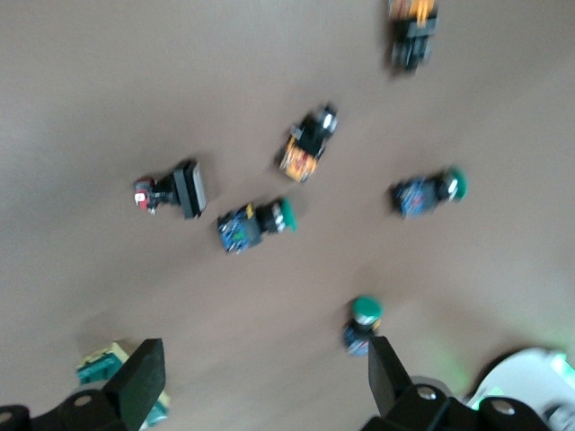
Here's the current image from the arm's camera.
How far is the load switch @ <103, 368> beyond where the jaws currently end, along the gripper axis?
1: 11.2 cm 2: 6.1 cm 3: 38.2 cm 4: 20.7 cm
Answer: 4
Left or right of the claw is the load switch @ <103, 368>?
1: left 2: right
Answer: 1
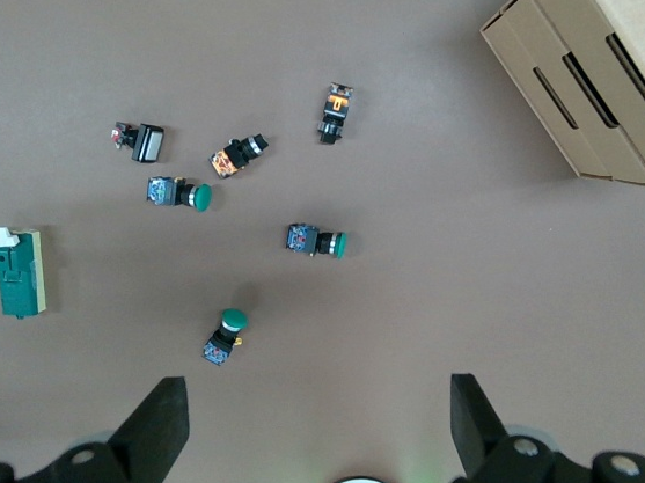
How far is the cardboard box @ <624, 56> beyond where the jaws currently end, along the gripper axis?
1: 21.2 cm 2: 11.2 cm 3: 5.9 cm 4: 40.4 cm
Answer: 1
Left or right of the claw is the cardboard box?
1: right 2: left
Answer: 1
